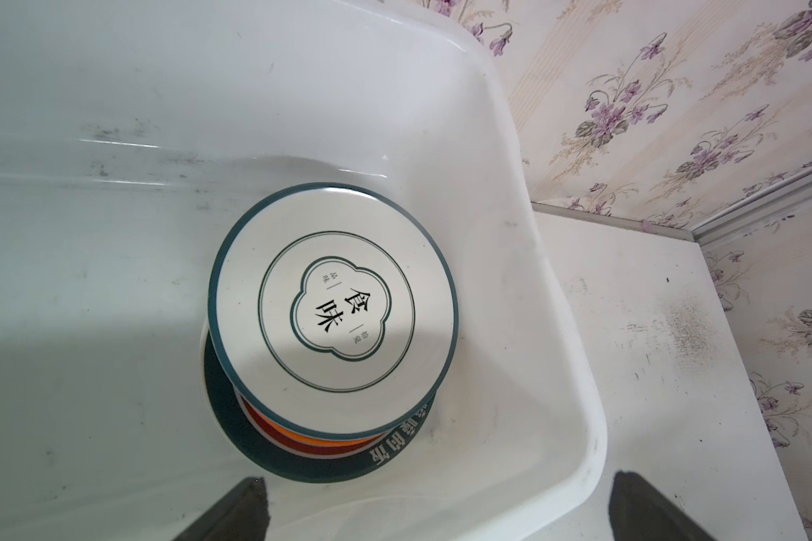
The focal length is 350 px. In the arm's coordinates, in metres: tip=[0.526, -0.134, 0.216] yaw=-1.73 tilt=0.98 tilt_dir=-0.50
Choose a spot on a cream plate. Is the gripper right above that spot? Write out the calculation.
Cream plate: pixel (331, 302)
Spot straight below the gripper: (326, 476)
Gap right in the image ≈ -0.015 m
Gap up in the image ≈ 0.112 m
Image right, in the arm's axes = (cos(yaw), sin(yaw)) = (cos(-1.73), sin(-1.73)) = (-0.159, -0.987)
Image up, in the arm's axes = (-sin(yaw), cos(yaw)) = (0.987, -0.159)
Move = gap right × image right + gap up × image up = -0.015 × (-0.159, -0.987) + 0.112 × (0.987, -0.159) = (0.113, -0.003) m
Target = tip + move = (0.526, -0.134) + (0.113, -0.003) = (0.639, -0.137) m
Length of the move = √(0.113² + (-0.003)²) = 0.113 m
Lined up (within 0.02 m)? 0.113 ≥ 0.02, so no
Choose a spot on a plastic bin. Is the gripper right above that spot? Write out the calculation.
Plastic bin: pixel (138, 104)
Spot straight below the gripper: (326, 476)
Gap right in the image ≈ -0.161 m
Gap up in the image ≈ 0.218 m
Image right, in the arm's axes = (cos(yaw), sin(yaw)) = (cos(-1.73), sin(-1.73)) = (-0.159, -0.987)
Image up, in the arm's axes = (-sin(yaw), cos(yaw)) = (0.987, -0.159)
Move = gap right × image right + gap up × image up = -0.161 × (-0.159, -0.987) + 0.218 × (0.987, -0.159) = (0.241, 0.124) m
Target = tip + move = (0.526, -0.134) + (0.241, 0.124) = (0.767, -0.010) m
Length of the move = √(0.241² + 0.124²) = 0.271 m
Lined up (within 0.02 m)? 0.271 ≥ 0.02, so no
